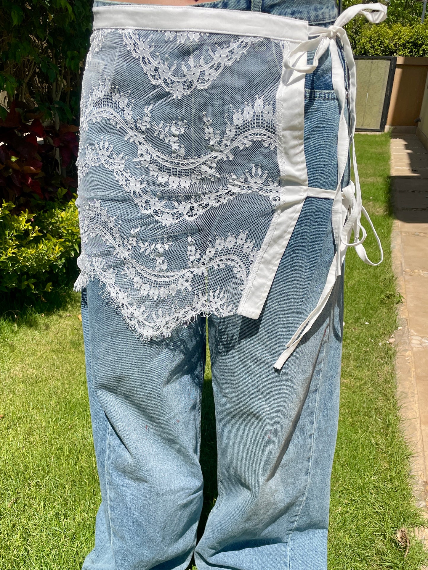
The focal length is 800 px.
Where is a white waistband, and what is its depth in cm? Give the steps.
Position in the image: (201, 21)
Opposite edges: (94, 14), (307, 28)
Size in pixels = sqrt((307 - 94)^2 + (28 - 14)^2) = 213 px
True size ≈ 28.2 cm
Depth = focal length * true size / size in pixels = 800 * 28.2 / 213 = 105.9 cm
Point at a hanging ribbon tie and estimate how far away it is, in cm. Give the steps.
Position in the image: (346, 140)
Opposite edges: (280, 367), (349, 8)
Size in pixels = sqrt((349 - 280)^2 + (367 - 8)^2) = 366 px
True size ≈ 53.5 cm
Depth = focal length * true size / size in pixels = 800 * 53.5 / 366 = 116.9 cm
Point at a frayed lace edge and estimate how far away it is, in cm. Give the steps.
Position in the image: (116, 308)
Opposite edges: (74, 284), (232, 313)
Size in pixels = sqrt((232 - 74)^2 + (313 - 284)^2) = 161 px
True size ≈ 24.4 cm
Depth = focal length * true size / size in pixels = 800 * 24.4 / 161 = 121.2 cm
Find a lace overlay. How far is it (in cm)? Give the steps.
Position in the image: (176, 173)
Opposite edges: (163, 335), (187, 32)
Size in pixels = sqrt((187 - 163)^2 + (335 - 32)^2) = 304 px
True size ≈ 43.2 cm
Depth = focal length * true size / size in pixels = 800 * 43.2 / 304 = 113.7 cm
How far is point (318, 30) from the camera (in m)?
1.092
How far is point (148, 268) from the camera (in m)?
1.180
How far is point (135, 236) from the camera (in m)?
1.166
